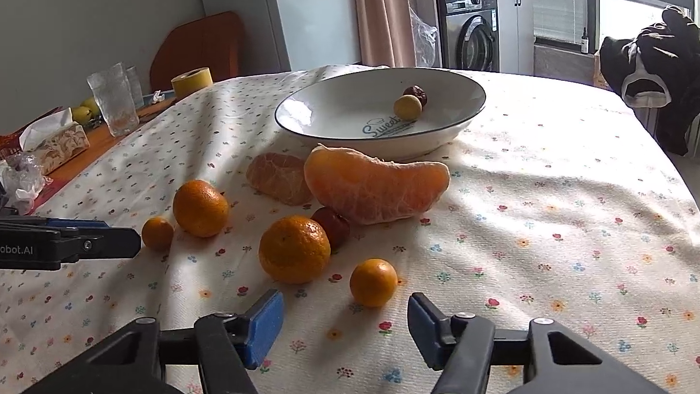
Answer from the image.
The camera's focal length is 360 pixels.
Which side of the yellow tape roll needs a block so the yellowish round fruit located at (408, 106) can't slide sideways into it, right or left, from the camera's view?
right
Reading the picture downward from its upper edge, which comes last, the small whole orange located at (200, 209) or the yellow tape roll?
the small whole orange
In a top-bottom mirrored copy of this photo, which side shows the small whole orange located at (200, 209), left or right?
left
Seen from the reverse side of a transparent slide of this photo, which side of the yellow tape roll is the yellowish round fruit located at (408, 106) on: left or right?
left
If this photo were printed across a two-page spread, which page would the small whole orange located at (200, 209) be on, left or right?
left
